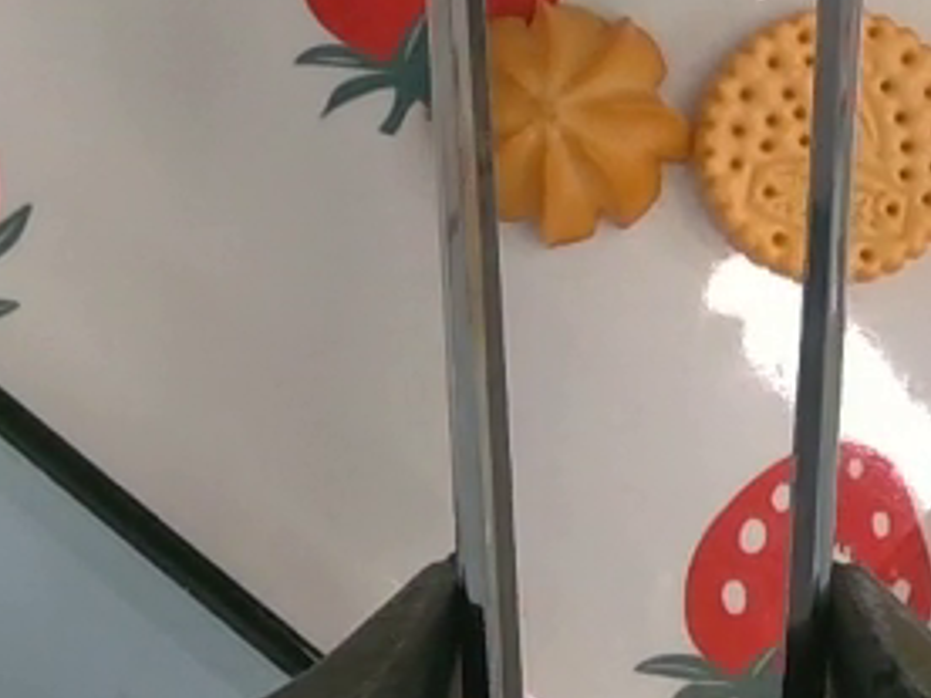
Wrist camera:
Is the flower-shaped orange cookie near (585,126) small enough across to fit a 50mm opening? Return a boolean. Answer: true
How far from the flower-shaped orange cookie near (585,126) is the round orange cookie near (750,136) in millimetres? Answer: Straight line: 29mm.
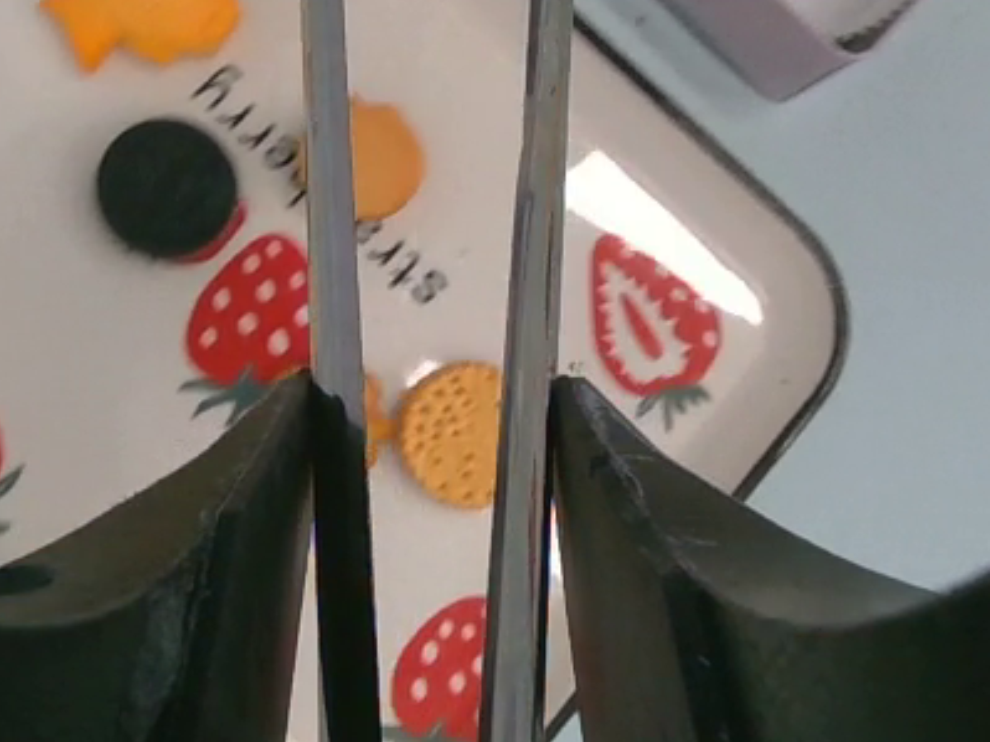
Is the black cookie small enough across to fit a 67mm opening? Return a boolean. Answer: true
How far from the black cookie near (165,182) is the metal tweezers near (341,442) in millimetres? Answer: Straight line: 202mm.
